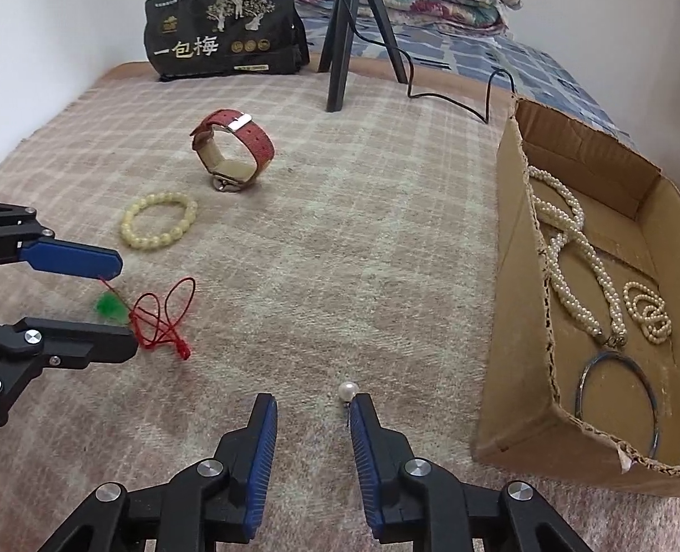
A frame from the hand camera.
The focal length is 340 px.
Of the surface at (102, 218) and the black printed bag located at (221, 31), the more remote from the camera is the black printed bag located at (221, 31).
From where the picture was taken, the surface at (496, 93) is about 15 in away.
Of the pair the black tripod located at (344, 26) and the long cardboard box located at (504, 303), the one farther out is the black tripod.
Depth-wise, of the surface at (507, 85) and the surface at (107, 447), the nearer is the surface at (107, 447).
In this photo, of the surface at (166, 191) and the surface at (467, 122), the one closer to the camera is the surface at (166, 191).
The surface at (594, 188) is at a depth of 9 in.
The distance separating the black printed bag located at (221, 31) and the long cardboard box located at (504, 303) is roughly 18 in.
